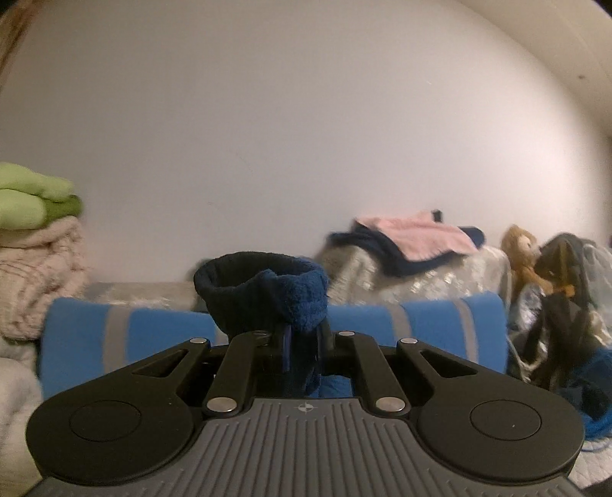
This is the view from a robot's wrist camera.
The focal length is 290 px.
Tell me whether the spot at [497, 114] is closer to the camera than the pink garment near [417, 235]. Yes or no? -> no
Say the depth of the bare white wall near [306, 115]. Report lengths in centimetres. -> 80.0
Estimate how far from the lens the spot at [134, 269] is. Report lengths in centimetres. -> 72.8
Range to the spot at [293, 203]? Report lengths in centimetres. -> 82.6
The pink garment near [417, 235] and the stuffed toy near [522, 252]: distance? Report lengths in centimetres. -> 58.1
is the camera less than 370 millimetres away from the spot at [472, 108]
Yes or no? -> no
